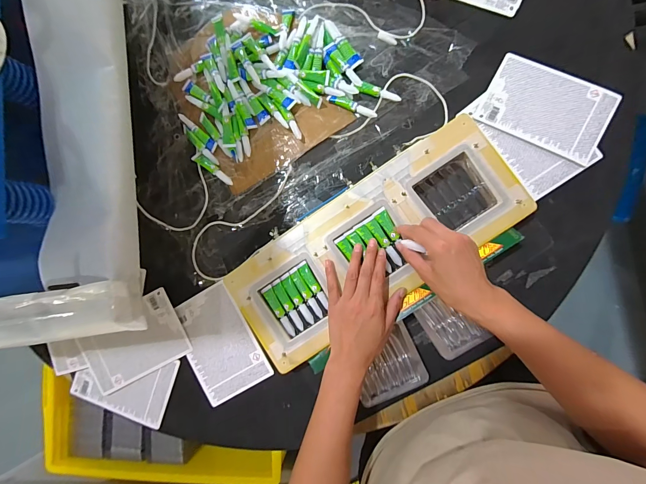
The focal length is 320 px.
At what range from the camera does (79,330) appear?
1.230 ft

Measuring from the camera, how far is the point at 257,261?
470mm

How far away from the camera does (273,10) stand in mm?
528

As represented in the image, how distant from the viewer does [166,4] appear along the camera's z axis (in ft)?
1.803

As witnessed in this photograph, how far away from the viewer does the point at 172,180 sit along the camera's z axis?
536 millimetres

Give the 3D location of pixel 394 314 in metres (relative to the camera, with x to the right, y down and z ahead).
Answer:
(0.096, 0.098, 0.431)

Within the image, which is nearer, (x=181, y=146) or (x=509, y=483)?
(x=509, y=483)

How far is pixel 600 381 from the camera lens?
0.307m

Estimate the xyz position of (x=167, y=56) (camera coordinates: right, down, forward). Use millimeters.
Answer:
(-264, -316, 546)

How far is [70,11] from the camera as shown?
0.369m

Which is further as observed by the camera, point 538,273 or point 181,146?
point 181,146

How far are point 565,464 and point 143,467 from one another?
872mm

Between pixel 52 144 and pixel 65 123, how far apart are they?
0.095 ft

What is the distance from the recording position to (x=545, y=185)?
1.502 ft

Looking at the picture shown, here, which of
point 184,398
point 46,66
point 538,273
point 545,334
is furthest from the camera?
point 184,398

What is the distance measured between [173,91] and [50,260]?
0.329 m

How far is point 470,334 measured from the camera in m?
0.452

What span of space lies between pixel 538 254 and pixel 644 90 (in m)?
1.660

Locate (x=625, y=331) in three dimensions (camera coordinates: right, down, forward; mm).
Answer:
(1029, 304, 1090)

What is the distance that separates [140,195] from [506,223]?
568 mm

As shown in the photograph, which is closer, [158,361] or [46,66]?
[46,66]

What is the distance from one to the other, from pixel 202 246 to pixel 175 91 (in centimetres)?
26.2

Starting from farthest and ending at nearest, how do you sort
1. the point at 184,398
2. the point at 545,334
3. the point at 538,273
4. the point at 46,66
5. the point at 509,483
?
the point at 184,398, the point at 538,273, the point at 46,66, the point at 545,334, the point at 509,483
